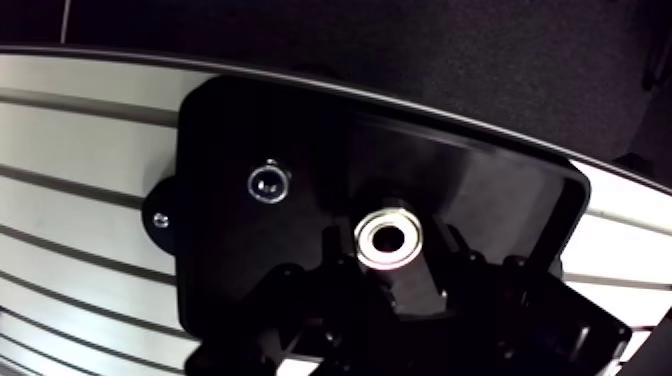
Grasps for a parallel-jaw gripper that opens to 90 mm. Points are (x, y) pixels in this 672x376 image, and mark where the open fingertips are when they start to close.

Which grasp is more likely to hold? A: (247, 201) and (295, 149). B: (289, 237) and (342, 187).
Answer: A

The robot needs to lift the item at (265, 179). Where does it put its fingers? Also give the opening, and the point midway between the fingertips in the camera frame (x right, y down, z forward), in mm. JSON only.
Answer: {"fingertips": [[225, 164], [313, 187]], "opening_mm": 41, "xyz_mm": [-23, -7, 169]}

